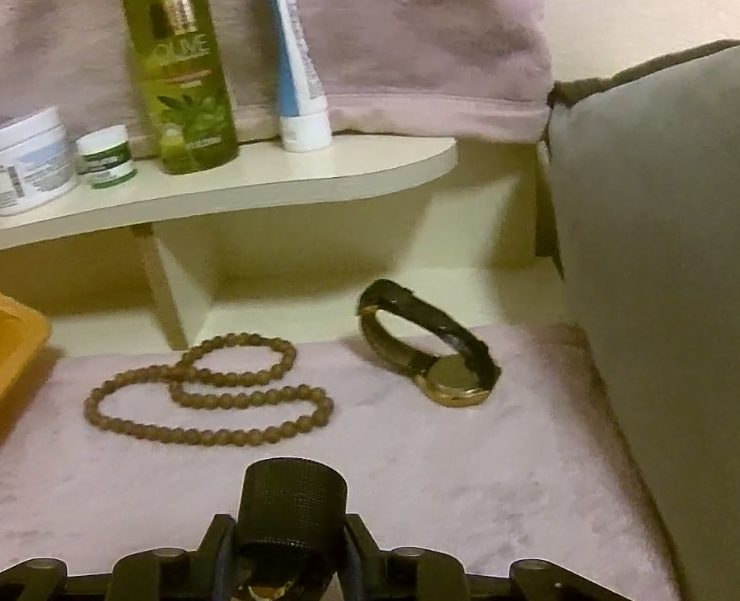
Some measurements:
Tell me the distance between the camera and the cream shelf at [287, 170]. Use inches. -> 11.4
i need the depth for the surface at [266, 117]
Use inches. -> 13.1
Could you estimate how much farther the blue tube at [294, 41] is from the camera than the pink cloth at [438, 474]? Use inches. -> 1.9
